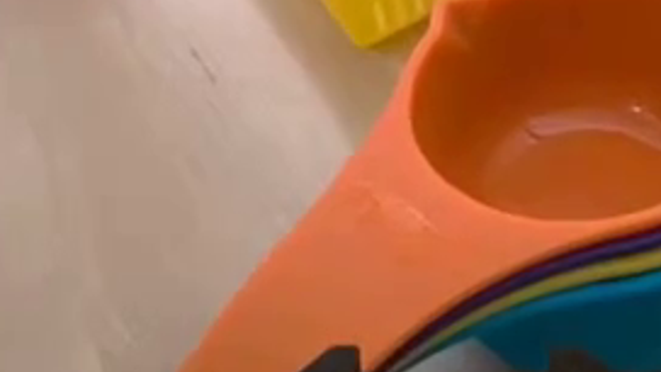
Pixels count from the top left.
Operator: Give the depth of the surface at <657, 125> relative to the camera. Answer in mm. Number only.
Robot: 184
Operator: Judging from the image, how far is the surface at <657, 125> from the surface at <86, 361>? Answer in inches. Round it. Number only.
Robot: 6
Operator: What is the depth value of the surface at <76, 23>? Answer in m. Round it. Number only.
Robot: 0.33
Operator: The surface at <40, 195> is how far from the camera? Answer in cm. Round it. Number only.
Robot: 27
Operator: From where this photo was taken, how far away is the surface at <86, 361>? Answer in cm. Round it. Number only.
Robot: 22
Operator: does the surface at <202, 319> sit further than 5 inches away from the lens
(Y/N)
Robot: Y.
